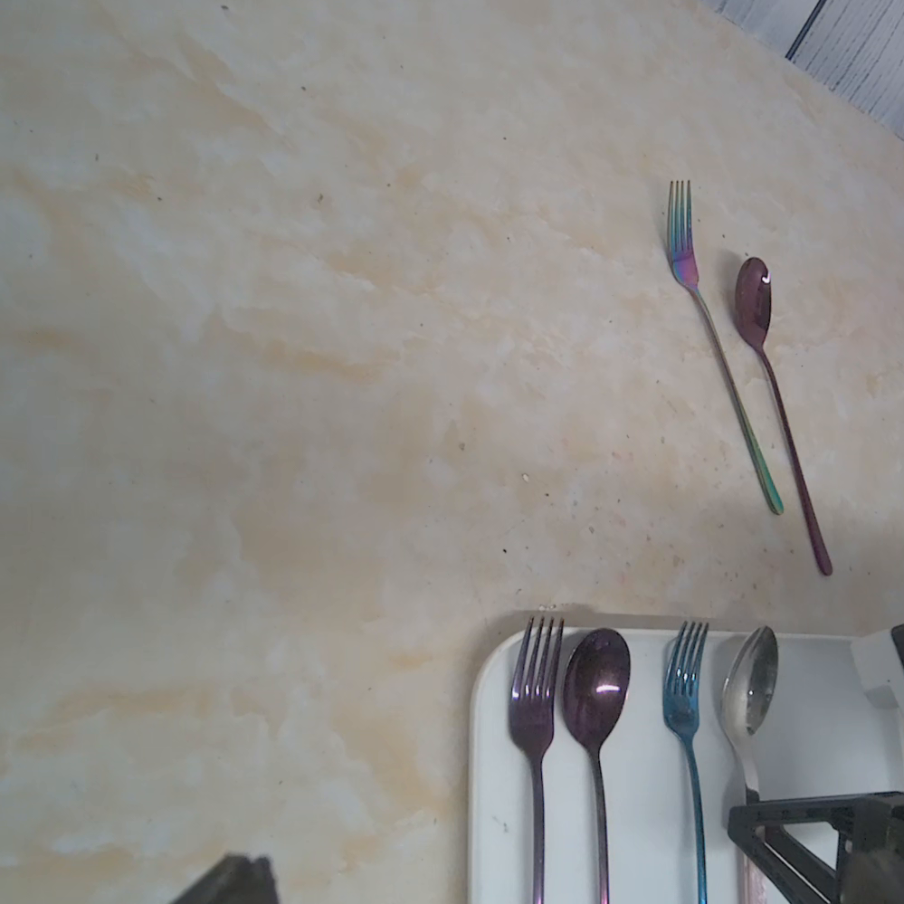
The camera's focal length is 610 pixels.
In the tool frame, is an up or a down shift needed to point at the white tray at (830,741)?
It's down in the gripper's frame.
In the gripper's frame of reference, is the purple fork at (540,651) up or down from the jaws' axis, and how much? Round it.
It's 4 in down.
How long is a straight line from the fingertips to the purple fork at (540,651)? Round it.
Looks like 7 in.
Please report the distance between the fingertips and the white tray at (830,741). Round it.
13 in, roughly.
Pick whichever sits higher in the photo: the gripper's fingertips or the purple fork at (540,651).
In the photo, the purple fork at (540,651) appears higher than the gripper's fingertips.
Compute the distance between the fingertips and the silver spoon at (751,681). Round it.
My estimate: 10 in.
